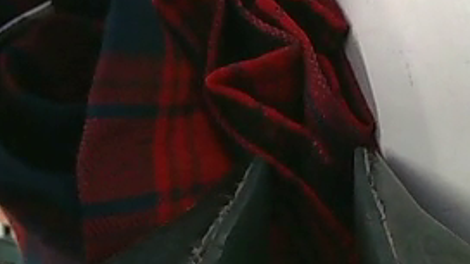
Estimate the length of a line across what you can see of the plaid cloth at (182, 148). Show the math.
Real size ≈ 8.3 cm
Edge pixels: (17, 235), (345, 64)
Size in pixels = √((345 - 17)² + (235 - 64)²) = 370 px
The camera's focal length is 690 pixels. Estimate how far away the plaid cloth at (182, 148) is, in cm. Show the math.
Depth = focal length × real size / size in pixels = 690 × 8.3 / 370 = 15.5 cm
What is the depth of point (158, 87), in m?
0.146
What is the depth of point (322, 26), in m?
0.155
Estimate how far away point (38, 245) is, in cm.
15.1
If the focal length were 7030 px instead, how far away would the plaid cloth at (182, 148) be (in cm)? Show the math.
Depth = focal length × real size / size in pixels = 7030 × 8.3 / 370 = 157.7 cm
